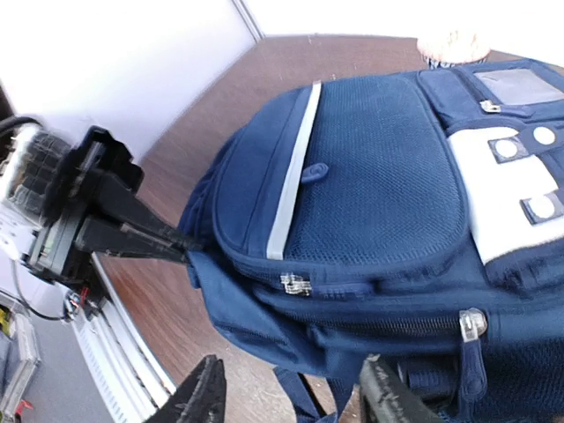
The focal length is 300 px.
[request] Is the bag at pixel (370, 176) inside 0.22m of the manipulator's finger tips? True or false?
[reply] true
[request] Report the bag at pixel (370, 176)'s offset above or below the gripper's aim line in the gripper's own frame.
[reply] up: 0.033m
